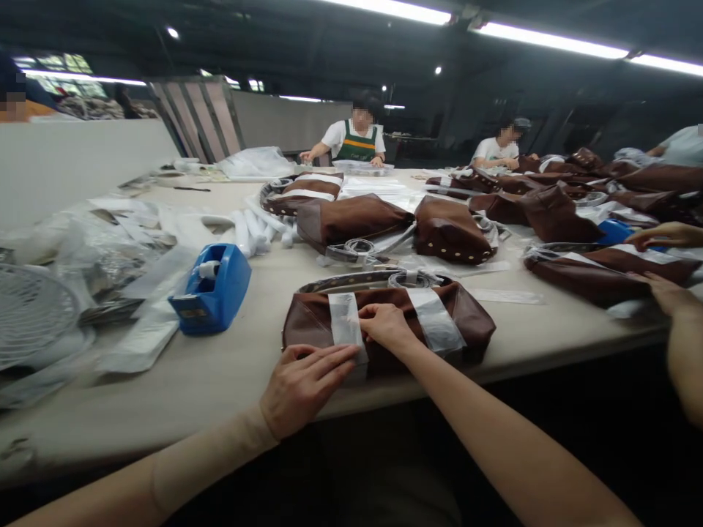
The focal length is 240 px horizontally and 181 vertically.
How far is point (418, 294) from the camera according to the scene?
41.4 cm

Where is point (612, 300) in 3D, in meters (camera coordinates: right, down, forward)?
(0.547, 0.102, 0.445)

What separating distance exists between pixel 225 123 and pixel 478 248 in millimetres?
2073

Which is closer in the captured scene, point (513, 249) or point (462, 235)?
point (462, 235)

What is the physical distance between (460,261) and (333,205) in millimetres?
399

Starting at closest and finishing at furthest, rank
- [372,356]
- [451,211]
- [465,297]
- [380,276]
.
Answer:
[372,356] < [465,297] < [380,276] < [451,211]

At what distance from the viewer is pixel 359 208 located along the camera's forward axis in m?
0.65

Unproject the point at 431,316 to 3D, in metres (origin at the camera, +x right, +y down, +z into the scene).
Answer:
(0.130, 0.114, 0.369)

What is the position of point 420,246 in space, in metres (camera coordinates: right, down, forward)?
(0.191, -0.061, 0.630)

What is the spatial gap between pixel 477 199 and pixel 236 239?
90.8 centimetres

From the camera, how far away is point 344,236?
0.60 metres

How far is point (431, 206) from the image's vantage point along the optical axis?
677mm

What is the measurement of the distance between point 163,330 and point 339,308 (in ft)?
0.92

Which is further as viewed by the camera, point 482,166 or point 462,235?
point 482,166

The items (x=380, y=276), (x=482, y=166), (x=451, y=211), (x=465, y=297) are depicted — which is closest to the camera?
(x=465, y=297)

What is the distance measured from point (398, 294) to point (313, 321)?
0.16 meters

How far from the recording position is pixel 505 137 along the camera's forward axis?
75.40 inches

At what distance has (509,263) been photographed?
64.5cm

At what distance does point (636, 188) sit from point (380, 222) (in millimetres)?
1337

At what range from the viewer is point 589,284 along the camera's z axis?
46.5 centimetres

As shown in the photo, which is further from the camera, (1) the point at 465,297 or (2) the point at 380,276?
(2) the point at 380,276

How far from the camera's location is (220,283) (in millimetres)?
438

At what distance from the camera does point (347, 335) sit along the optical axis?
13.86 inches
